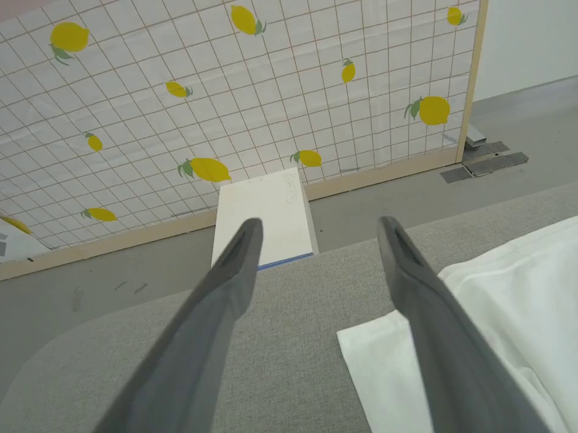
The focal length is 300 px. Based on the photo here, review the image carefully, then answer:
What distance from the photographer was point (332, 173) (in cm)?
84.1

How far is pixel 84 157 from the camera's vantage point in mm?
729

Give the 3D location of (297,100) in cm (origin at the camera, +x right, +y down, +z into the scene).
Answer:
(1.8, -26.9, 67.6)

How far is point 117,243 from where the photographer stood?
0.960 meters

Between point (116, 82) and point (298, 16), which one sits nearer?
point (298, 16)

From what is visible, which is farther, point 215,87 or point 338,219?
point 338,219

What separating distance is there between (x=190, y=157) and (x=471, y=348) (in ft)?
2.545

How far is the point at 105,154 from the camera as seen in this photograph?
730 mm

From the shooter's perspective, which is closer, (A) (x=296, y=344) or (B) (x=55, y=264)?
(A) (x=296, y=344)

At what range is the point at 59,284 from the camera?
0.969 m

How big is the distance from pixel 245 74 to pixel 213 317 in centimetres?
64.3

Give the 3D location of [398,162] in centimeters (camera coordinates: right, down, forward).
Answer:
(31.5, -15.8, 83.3)

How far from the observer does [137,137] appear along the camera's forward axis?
2.312 ft

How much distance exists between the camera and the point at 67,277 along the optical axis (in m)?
0.981

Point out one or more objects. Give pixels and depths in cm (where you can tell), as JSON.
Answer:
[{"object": "white box", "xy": [267, 217]}, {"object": "lemon-print grid panel", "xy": [227, 90], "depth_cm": 64.4}, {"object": "floor", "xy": [527, 125], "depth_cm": 88.5}]

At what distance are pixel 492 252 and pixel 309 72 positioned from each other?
1.715ft

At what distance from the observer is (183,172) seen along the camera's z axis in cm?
78.9

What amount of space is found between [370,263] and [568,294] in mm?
170
